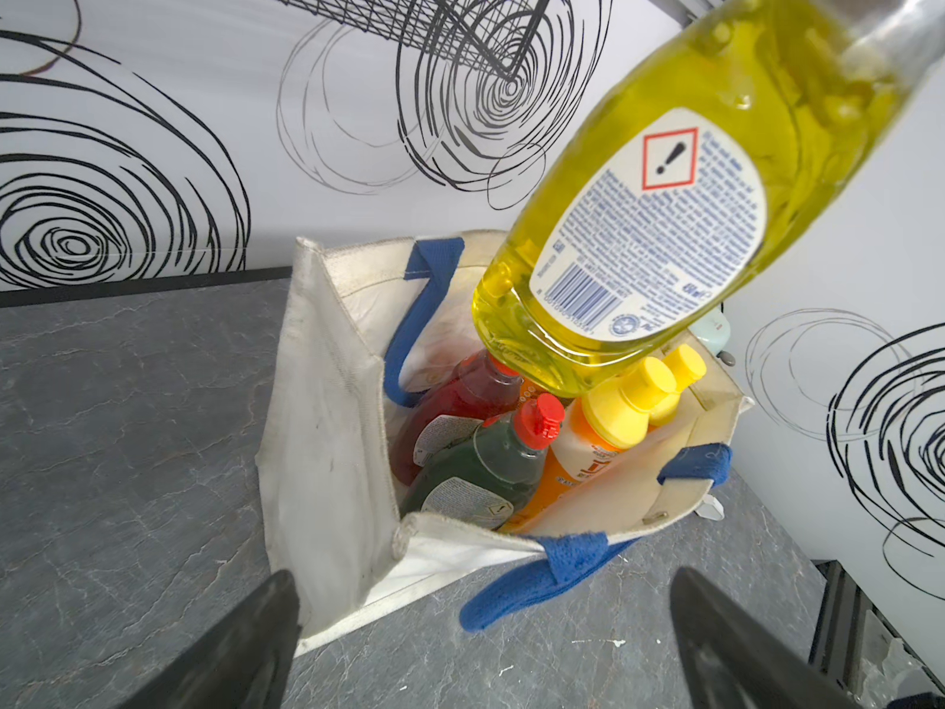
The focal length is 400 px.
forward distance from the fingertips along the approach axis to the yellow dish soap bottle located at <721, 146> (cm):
8
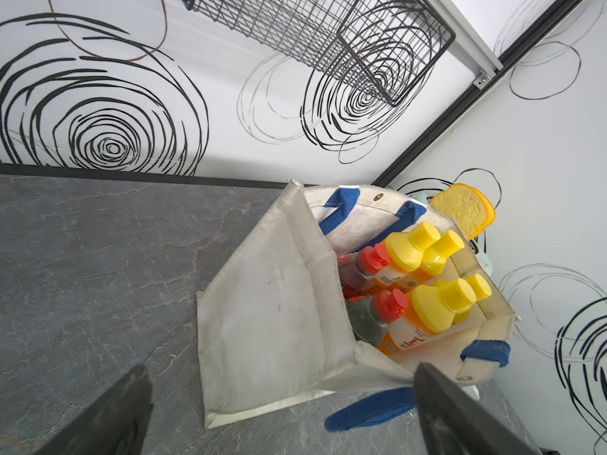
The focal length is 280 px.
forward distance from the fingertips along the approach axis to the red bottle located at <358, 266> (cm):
21
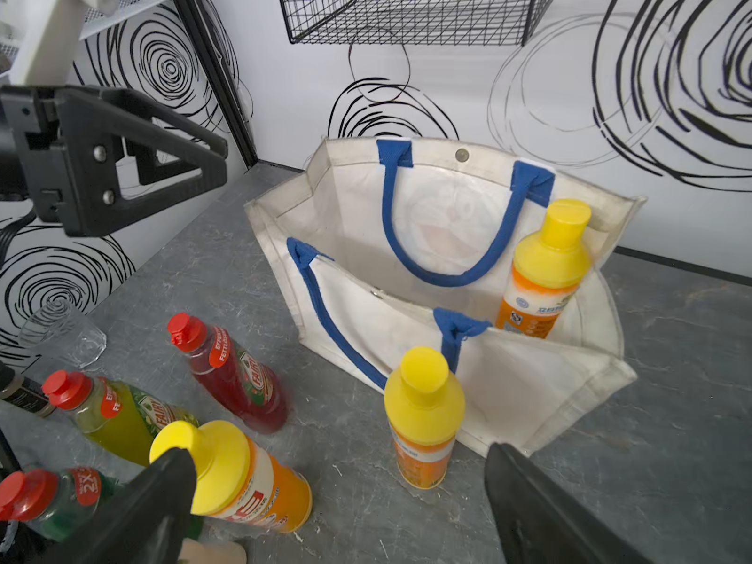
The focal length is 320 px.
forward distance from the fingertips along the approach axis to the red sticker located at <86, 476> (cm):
11
